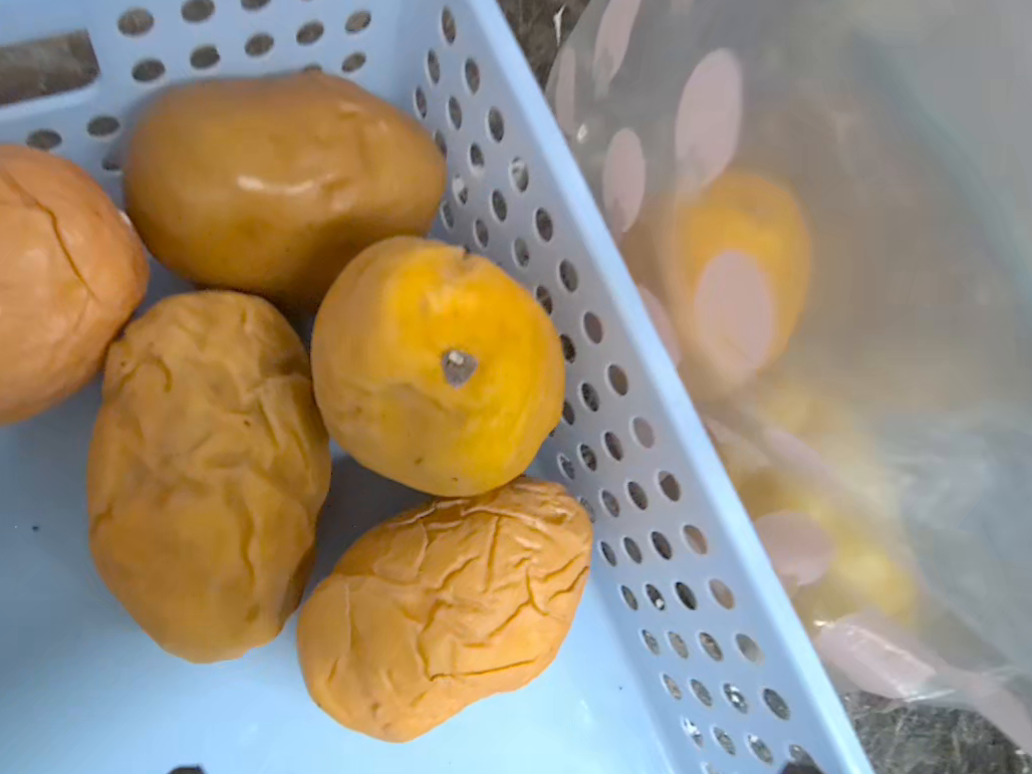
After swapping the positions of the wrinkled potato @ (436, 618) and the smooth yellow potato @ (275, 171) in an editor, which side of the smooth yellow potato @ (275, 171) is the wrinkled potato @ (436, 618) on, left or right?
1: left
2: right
1: left
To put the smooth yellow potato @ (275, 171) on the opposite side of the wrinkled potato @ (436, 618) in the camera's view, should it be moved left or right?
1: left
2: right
2: right
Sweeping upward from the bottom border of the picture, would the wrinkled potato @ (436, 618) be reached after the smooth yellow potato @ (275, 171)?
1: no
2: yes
1: no
